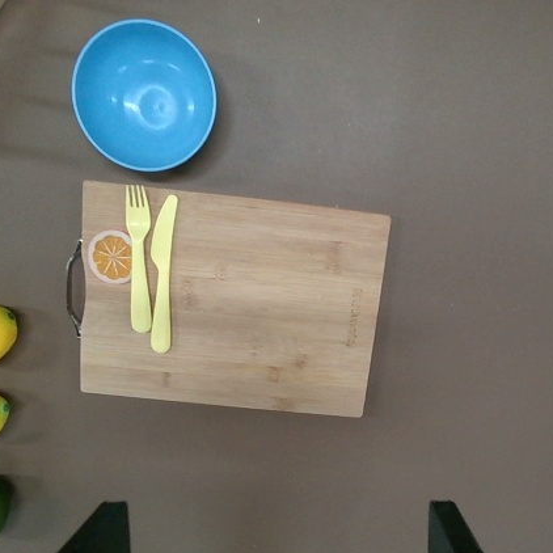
Ignoring sideways offset, the cutting board at column 277, row 281 is ahead of the fingertips along the gripper's pointing direction by 16.2 in.
Measured sideways from the fingers, the position of the cutting board at column 277, row 281 is 1.2 in left.
